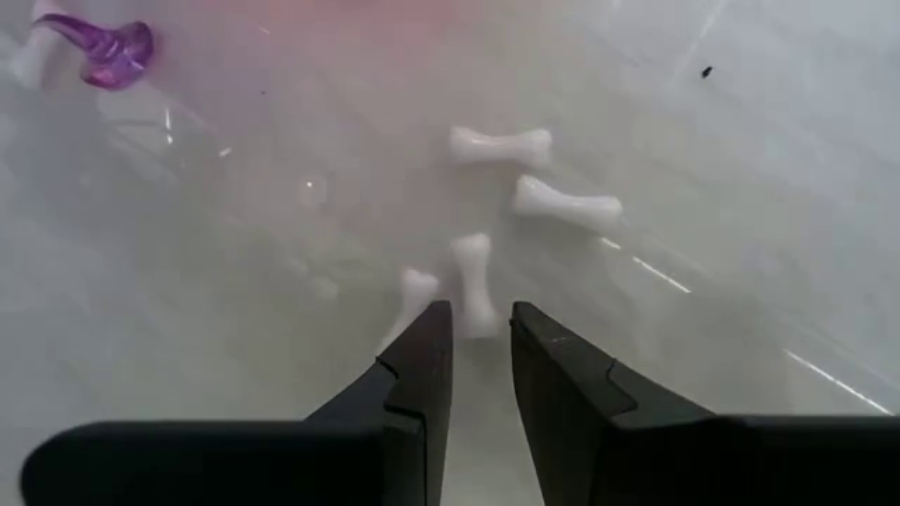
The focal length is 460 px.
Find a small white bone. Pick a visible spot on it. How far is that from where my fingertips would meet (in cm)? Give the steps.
Where the fingertips would meet: pixel (492, 328), depth: about 10.9 cm
Small white bone: pixel (588, 211), depth: about 11.2 cm
Forward = object depth - fingertip depth = 11.2 - 10.9 = 0.3 cm
Right of the fingertips: about 2.4 cm
Down from the fingertips: about -2.8 cm
Distance = sqrt(forward^2 + right^2 + down^2) = sqrt(0.3^2 + 2.4^2 + (-2.8)^2) = 3.7 cm
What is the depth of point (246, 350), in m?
0.12
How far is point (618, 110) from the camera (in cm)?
11.2
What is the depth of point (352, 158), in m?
0.12
